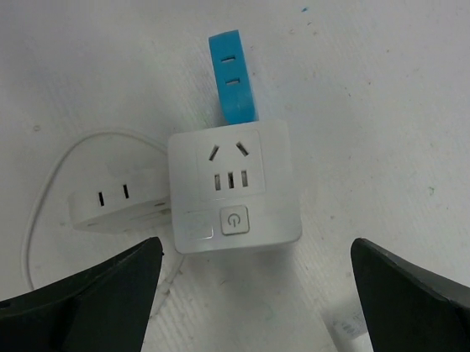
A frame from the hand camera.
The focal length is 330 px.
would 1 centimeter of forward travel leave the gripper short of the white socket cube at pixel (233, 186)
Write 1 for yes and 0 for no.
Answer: 1
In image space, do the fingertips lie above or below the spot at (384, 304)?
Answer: above
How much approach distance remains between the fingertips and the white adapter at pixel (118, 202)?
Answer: 2.1 centimeters
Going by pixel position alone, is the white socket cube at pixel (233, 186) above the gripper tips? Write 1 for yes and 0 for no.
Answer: 1
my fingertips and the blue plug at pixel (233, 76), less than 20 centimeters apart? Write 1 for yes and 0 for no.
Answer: 1
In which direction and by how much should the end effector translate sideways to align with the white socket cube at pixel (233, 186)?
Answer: left by 1.0 centimeters
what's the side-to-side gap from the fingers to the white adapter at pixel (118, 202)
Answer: left by 6.6 centimeters
